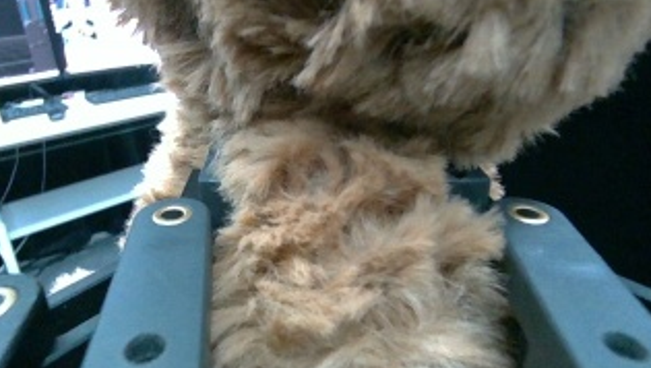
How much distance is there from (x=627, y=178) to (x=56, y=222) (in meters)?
1.999

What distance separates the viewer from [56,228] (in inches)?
79.38

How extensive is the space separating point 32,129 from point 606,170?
5.626 ft

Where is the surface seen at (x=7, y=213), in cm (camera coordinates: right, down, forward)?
(-126.0, 12.0, 170.2)

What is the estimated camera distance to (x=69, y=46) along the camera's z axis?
68.23 inches

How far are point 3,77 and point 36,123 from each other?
12.96 inches

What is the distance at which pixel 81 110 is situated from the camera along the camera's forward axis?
5.201 ft

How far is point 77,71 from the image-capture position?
5.808 feet

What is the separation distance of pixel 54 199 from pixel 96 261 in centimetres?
36.1

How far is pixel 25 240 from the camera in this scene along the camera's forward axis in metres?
1.917

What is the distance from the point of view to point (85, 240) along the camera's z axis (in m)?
2.140

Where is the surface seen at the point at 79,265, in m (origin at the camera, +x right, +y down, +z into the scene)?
(-1.121, 0.372, 1.993)

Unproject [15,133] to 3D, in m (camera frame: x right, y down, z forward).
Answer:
(-0.992, -0.161, 1.365)

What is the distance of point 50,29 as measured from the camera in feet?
5.486

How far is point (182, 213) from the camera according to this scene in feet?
0.258

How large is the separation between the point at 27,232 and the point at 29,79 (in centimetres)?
60.6

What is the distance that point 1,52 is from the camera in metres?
1.555

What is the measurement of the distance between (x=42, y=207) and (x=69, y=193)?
0.125 metres
